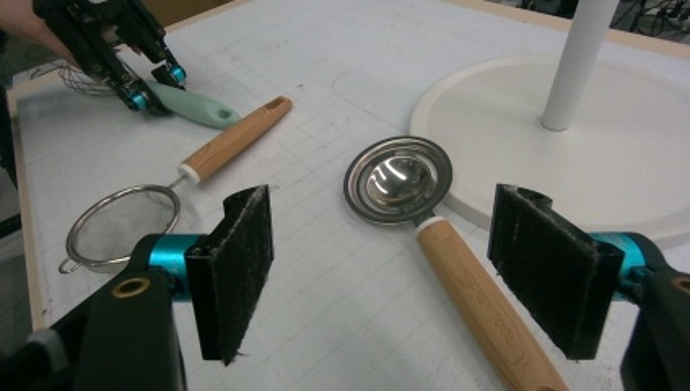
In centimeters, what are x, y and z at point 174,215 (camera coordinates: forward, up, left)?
(23.1, -1.4, 11.1)

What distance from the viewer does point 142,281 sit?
6.6 centimetres

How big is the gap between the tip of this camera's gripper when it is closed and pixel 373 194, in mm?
124

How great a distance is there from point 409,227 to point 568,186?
0.326 feet

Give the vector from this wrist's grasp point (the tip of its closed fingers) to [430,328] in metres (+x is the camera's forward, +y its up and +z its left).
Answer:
(0.068, -0.061, -0.034)

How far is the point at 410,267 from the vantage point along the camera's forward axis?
20.4 cm

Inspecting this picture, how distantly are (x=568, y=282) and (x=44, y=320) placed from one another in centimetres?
27.9

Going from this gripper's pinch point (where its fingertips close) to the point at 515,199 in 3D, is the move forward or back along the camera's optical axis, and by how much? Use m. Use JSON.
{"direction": "back", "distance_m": 0.019}

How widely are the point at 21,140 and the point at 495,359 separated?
483mm

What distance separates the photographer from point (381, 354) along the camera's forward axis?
0.572 feet

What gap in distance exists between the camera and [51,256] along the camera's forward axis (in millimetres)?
252

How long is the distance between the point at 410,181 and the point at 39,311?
0.251 metres

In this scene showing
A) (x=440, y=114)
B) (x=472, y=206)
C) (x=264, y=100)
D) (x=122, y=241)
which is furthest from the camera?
(x=264, y=100)

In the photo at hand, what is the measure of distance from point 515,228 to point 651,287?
0.034 m

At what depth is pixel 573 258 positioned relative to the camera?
73 mm

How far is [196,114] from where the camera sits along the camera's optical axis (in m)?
0.330

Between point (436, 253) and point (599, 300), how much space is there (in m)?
0.119

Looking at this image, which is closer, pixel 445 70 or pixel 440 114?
pixel 440 114

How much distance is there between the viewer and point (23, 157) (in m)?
0.351

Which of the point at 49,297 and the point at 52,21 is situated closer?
the point at 49,297

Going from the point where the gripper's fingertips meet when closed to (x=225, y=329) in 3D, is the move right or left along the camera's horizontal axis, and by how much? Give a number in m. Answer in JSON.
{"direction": "left", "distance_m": 0.034}

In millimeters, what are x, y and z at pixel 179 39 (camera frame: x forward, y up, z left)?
(506, 223, 238)

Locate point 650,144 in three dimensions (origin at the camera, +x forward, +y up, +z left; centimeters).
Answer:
(22.8, 3.3, -19.7)

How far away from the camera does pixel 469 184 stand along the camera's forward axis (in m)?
0.228

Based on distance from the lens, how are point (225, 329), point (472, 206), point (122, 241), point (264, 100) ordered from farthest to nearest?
1. point (264, 100)
2. point (122, 241)
3. point (472, 206)
4. point (225, 329)

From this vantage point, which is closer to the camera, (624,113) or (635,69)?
(624,113)

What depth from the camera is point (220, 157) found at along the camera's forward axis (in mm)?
273
